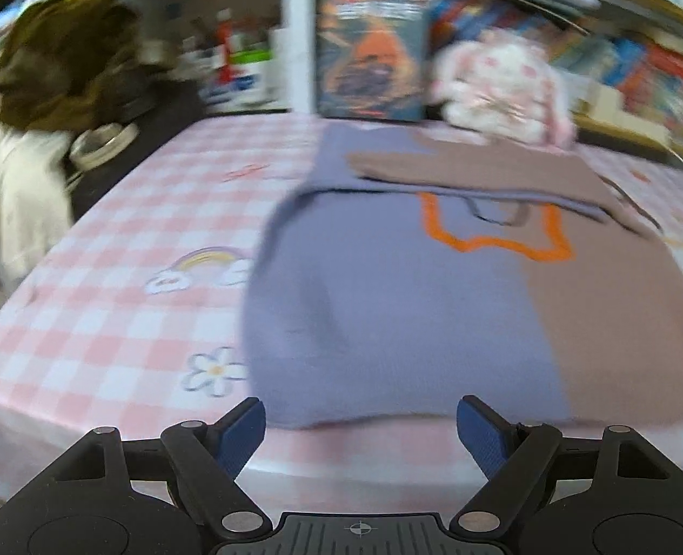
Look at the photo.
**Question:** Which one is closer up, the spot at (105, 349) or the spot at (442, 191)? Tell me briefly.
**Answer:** The spot at (105, 349) is nearer.

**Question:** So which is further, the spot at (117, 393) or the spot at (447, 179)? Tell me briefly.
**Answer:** It's the spot at (447, 179).

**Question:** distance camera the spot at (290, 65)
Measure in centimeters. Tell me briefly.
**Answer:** The camera is 59.5 centimetres from the spot at (290, 65).

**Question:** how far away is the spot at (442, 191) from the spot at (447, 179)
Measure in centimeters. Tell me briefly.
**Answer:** Best guess: 2.2 centimetres.

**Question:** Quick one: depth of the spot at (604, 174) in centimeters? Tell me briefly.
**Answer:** It's about 49.1 centimetres away.

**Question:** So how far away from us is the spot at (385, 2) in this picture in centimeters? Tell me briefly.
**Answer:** It's 50.9 centimetres away.

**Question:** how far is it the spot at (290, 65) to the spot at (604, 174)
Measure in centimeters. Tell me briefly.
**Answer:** It comes to 51.6 centimetres.

